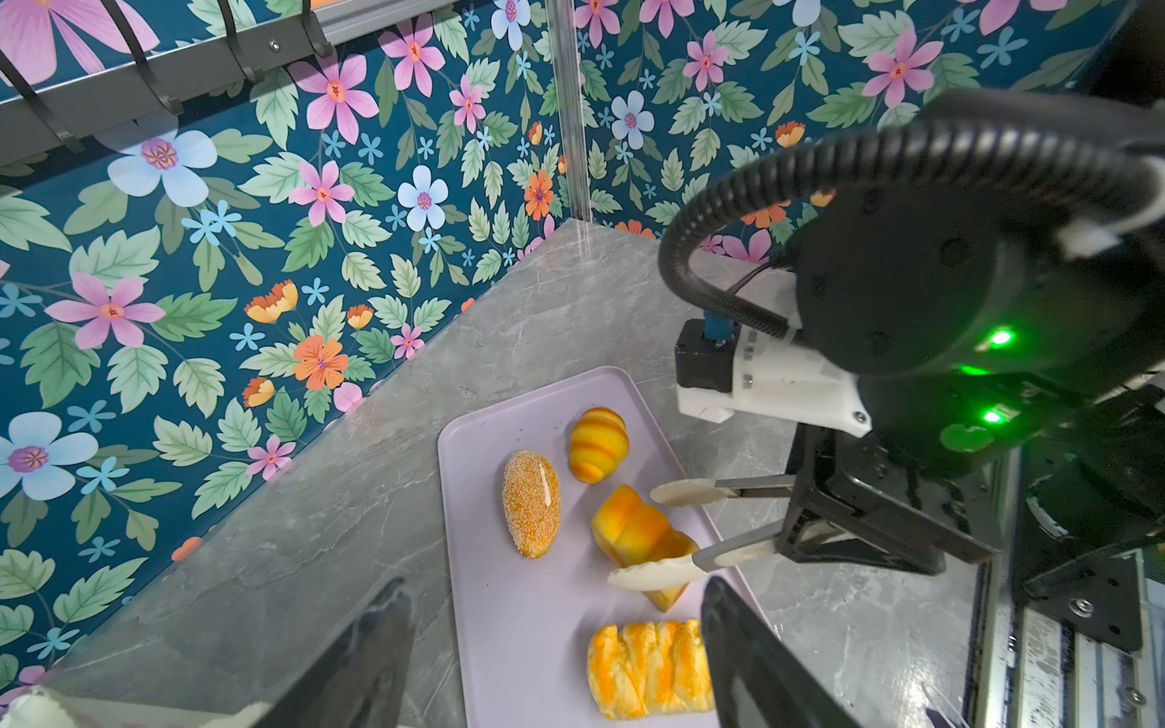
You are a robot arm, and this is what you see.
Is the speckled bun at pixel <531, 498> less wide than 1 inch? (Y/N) N
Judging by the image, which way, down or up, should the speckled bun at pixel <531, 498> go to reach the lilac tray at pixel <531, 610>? down
